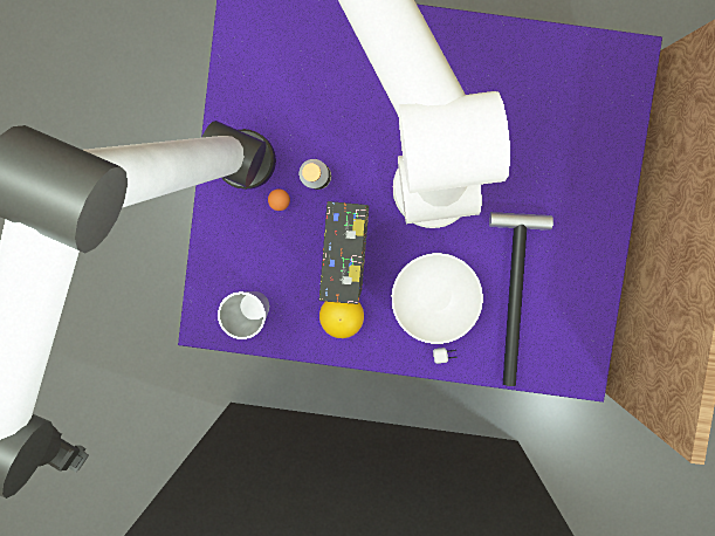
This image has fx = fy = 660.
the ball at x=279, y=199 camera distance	1.17 m.
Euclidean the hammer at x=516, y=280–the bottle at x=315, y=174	0.41 m.
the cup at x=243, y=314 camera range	1.23 m.
